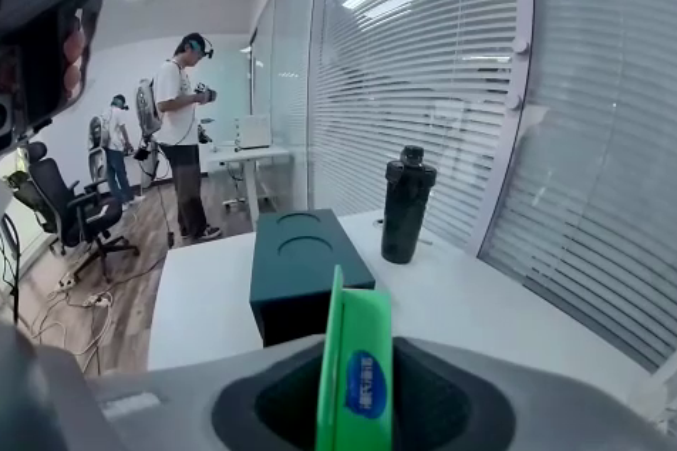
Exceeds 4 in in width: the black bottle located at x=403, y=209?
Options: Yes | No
No
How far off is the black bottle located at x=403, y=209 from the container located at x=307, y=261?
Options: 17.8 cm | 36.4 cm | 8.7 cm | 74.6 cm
17.8 cm
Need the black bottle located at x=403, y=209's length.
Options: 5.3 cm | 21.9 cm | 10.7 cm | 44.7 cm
21.9 cm
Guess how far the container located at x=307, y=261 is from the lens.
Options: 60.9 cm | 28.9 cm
28.9 cm
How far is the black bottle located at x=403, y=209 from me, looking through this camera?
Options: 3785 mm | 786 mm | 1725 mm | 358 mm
358 mm
